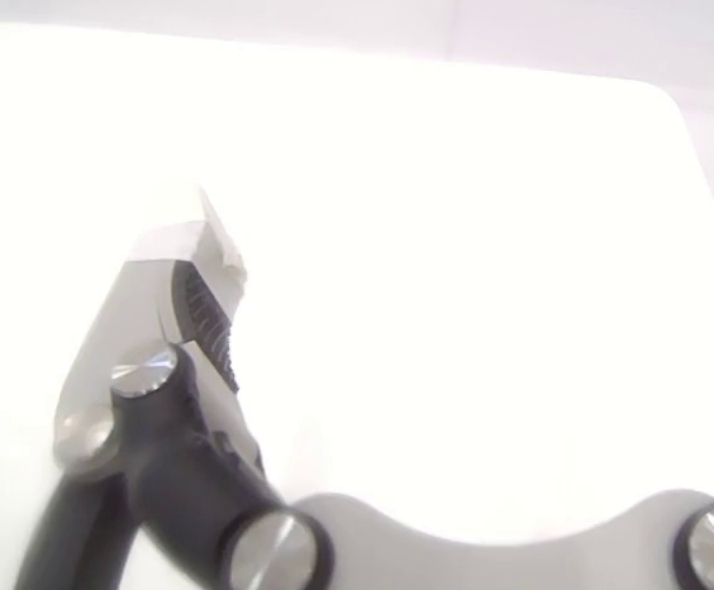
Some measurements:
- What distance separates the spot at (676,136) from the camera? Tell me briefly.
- Approximately 14.9 inches.
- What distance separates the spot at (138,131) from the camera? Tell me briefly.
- Approximately 15.8 inches.
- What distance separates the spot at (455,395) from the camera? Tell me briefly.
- Approximately 11.7 inches.
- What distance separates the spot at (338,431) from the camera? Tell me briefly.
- Approximately 11.6 inches.
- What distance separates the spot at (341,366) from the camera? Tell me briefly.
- Approximately 12.2 inches.
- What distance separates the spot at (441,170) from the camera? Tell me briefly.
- Approximately 14.7 inches.
